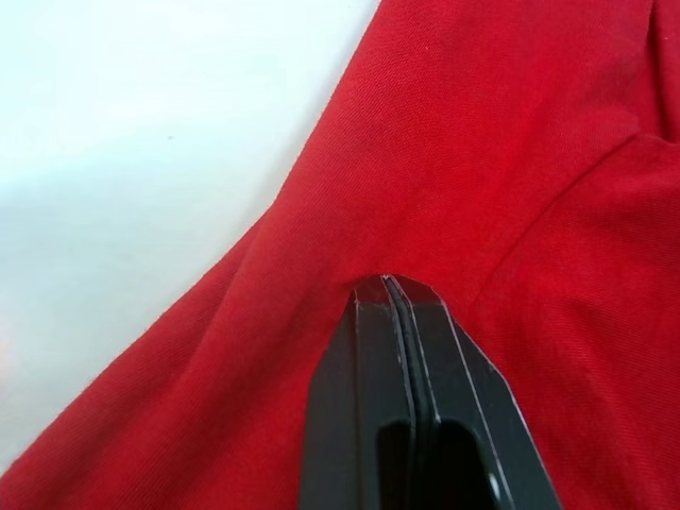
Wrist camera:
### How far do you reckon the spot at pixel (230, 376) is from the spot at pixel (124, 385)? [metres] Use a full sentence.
The distance of the spot at pixel (230, 376) from the spot at pixel (124, 385) is about 0.019 m.

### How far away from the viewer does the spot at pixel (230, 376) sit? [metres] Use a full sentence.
Measured from the camera, the spot at pixel (230, 376) is 0.078 m away.

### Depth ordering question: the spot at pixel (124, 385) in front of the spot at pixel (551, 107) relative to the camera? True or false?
true

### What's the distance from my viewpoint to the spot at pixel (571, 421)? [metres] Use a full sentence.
From the lens, the spot at pixel (571, 421) is about 0.085 m away.

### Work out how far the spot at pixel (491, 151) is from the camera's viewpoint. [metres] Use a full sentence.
The camera sees the spot at pixel (491, 151) at a depth of 0.103 m.

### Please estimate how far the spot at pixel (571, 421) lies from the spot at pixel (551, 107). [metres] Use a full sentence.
The Euclidean distance from the spot at pixel (571, 421) to the spot at pixel (551, 107) measures 0.075 m.

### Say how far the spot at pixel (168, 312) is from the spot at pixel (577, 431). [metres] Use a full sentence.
The distance separating the spot at pixel (168, 312) and the spot at pixel (577, 431) is roughly 0.086 m.

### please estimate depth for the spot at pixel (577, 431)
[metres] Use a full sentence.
The spot at pixel (577, 431) is at a depth of 0.084 m.

